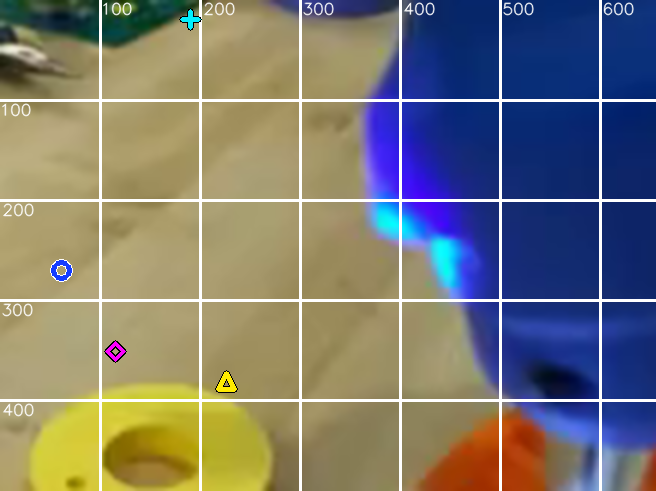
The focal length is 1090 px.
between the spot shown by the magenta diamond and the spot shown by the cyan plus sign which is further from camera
The more distant is the spot shown by the cyan plus sign.

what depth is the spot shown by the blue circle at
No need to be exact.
Its depth is about 536 mm.

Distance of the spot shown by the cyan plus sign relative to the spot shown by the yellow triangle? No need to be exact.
Estimated: 466 mm.

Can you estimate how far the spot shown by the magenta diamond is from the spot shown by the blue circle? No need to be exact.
Around 74 mm, point to point.

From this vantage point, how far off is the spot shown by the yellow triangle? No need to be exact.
Its depth is about 467 mm.

